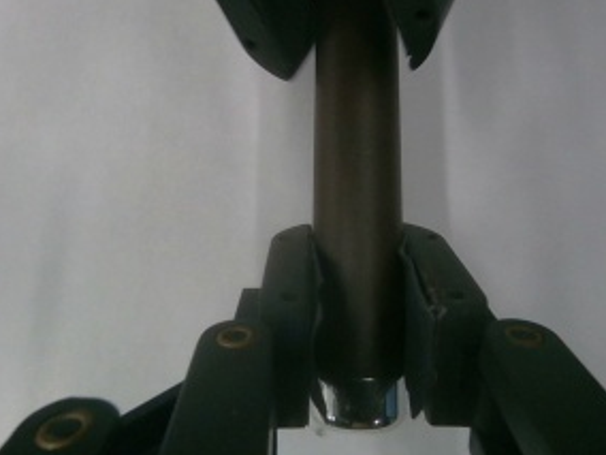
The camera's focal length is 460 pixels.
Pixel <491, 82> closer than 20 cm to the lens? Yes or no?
yes
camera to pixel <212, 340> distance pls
6.9 cm
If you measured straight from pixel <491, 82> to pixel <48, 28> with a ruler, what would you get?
17.7 cm
